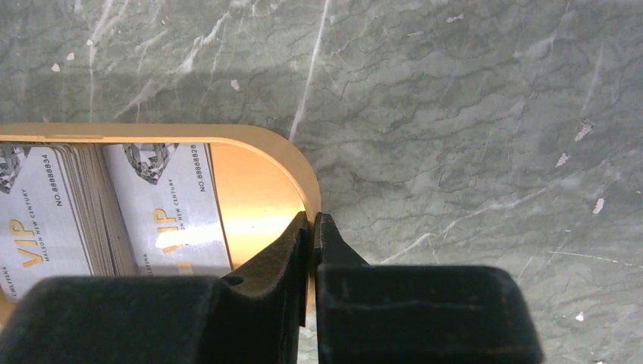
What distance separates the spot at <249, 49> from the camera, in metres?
Somewhere near 0.153 metres.
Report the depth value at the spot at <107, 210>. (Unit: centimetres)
Its depth is about 16.9 centimetres.
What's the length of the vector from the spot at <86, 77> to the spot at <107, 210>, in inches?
They're about 2.7 inches apart.
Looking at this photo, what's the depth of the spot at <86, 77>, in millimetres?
Its depth is about 165 millimetres.
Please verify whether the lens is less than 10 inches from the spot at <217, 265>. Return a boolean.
True
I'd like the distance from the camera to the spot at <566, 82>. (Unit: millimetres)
About 145 millimetres.
